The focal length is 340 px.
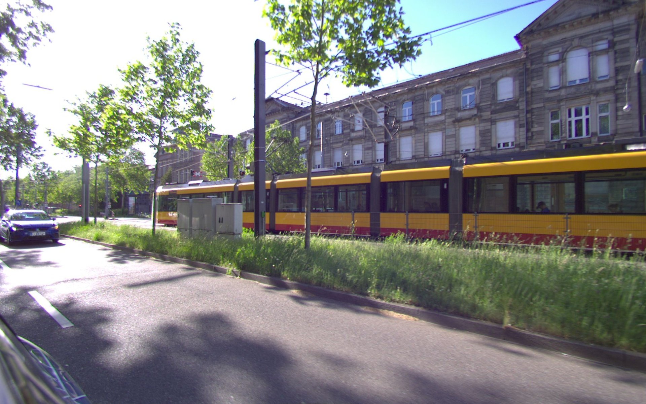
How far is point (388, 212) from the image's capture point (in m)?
14.2

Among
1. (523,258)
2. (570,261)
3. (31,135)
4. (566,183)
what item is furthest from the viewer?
(31,135)

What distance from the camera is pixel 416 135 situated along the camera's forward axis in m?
38.6

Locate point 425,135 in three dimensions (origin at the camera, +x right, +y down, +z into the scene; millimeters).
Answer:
(12152, -7153, 37986)

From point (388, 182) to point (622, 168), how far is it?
25.7 feet

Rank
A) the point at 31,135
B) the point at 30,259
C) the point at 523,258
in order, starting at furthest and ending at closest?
1. the point at 31,135
2. the point at 30,259
3. the point at 523,258

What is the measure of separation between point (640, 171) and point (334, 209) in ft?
34.8

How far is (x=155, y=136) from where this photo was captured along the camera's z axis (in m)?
13.8

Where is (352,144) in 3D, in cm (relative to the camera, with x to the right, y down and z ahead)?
(454, -735, 4487)

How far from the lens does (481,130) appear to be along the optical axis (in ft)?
111

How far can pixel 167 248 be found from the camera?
31.5 feet

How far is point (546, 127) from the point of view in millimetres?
29563

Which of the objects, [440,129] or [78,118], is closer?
[78,118]

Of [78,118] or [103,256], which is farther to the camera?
[78,118]

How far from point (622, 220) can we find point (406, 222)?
6558 mm

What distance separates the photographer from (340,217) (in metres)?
15.8

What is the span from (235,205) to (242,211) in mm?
339

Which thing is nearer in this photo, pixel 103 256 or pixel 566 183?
pixel 103 256

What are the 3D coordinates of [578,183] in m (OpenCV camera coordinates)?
(7.89, -0.50, 10.16)

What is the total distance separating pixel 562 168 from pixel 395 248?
678cm

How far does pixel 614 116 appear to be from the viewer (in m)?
26.6

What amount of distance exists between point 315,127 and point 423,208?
23.4 feet

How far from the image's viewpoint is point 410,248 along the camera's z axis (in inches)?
299
